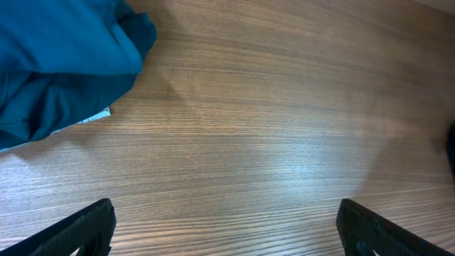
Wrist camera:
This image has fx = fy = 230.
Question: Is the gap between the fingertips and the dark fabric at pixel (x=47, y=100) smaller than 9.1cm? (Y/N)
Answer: N

